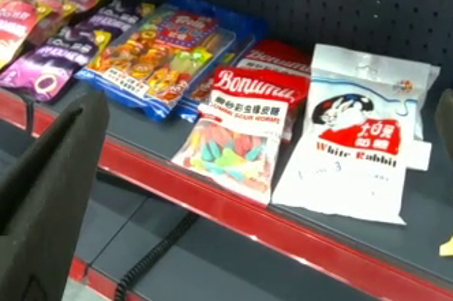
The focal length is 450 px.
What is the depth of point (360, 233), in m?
0.464
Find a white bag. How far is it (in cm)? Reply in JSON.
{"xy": [341, 180], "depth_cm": 48.4}
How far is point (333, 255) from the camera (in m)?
0.466
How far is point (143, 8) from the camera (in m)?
0.744
